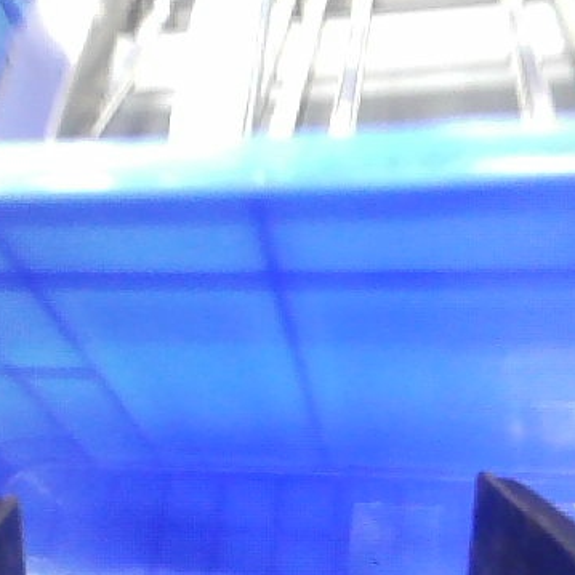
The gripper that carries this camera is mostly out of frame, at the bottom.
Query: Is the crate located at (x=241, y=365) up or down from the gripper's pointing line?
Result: Down.
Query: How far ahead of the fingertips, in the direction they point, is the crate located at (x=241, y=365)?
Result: ~4.5 in.
